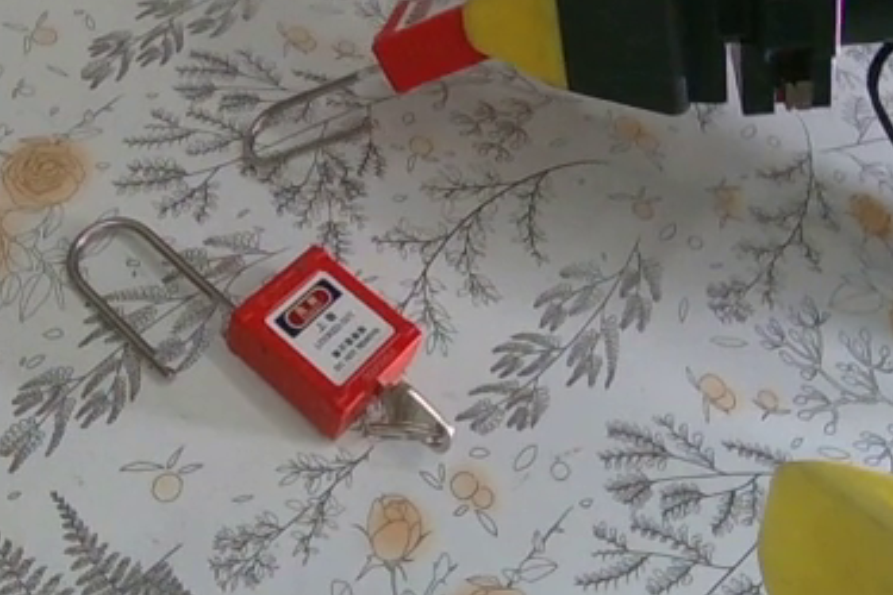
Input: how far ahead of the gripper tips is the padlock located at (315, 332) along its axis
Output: 157 mm
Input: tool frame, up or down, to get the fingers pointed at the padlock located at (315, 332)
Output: down
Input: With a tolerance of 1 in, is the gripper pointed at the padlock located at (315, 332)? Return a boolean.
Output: false
